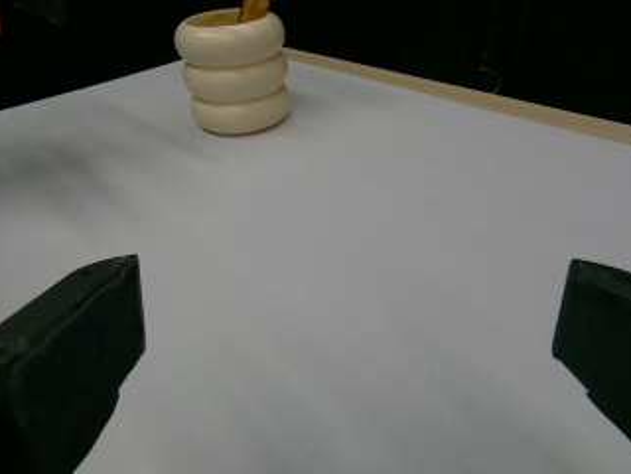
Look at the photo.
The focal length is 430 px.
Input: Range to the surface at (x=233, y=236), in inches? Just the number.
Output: 12
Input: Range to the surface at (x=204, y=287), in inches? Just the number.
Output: 10
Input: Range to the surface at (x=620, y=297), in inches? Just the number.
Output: 3
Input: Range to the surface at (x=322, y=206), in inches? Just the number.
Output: 13
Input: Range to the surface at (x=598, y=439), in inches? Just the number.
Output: 7
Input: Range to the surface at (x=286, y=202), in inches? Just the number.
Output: 13
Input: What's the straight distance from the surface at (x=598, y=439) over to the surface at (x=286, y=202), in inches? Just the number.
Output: 9
